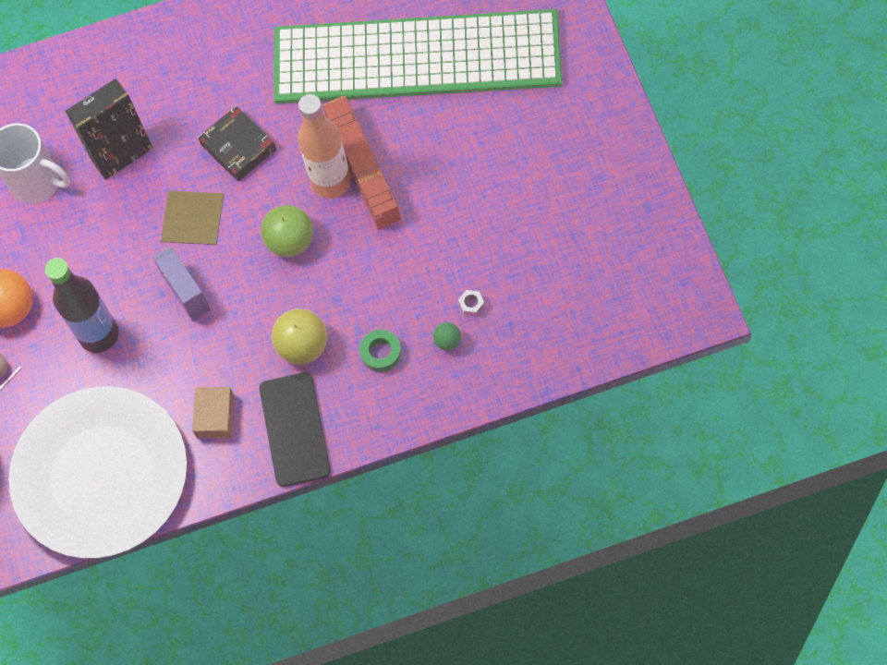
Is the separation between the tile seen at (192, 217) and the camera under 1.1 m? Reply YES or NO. NO
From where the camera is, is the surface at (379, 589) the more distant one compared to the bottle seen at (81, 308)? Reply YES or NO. YES
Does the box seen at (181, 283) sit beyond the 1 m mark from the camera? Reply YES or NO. YES
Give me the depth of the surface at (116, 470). About 2.59 m
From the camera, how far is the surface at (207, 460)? About 2.59 m
